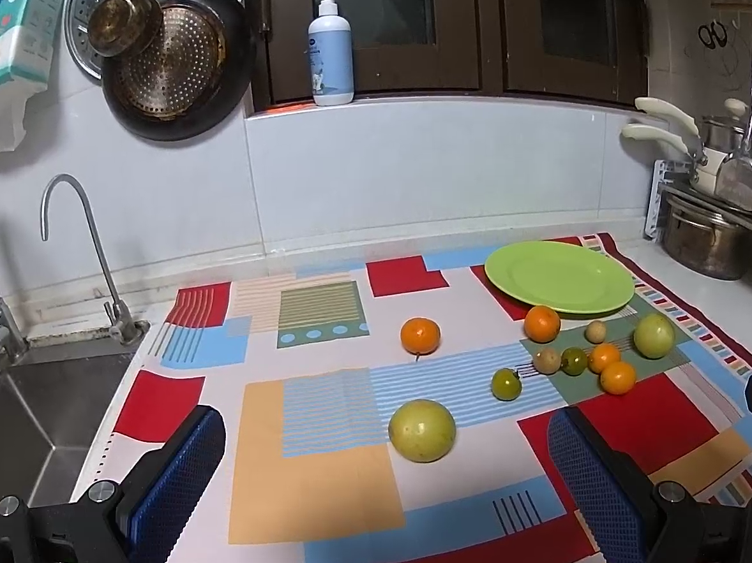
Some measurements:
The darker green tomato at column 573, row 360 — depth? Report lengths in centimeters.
Close to 34.9 centimeters.
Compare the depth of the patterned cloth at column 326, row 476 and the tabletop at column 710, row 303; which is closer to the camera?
the patterned cloth
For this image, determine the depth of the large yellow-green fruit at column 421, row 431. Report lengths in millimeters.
It's about 267 millimeters away.
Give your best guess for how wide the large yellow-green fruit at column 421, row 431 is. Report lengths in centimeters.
Just about 4.8 centimeters.
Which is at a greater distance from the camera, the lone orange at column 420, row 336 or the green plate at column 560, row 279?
The farther one is the green plate.
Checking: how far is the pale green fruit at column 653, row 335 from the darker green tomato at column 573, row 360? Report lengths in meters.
Straight line: 0.103 meters.
